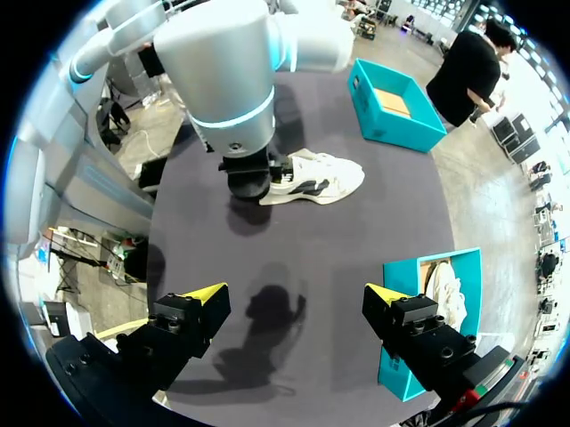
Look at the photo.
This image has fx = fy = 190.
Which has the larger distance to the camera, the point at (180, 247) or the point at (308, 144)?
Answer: The point at (308, 144).
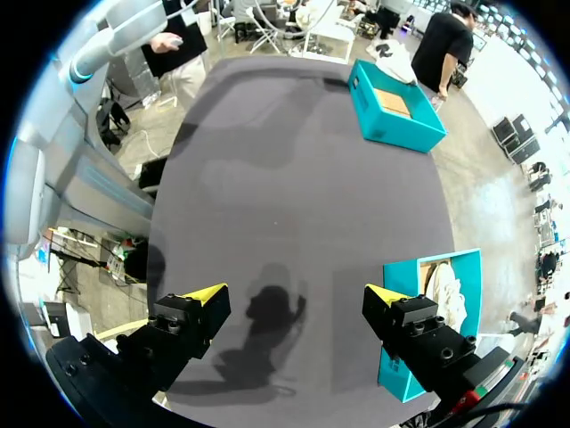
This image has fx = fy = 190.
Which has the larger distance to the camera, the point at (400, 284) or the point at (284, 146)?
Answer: The point at (284, 146).
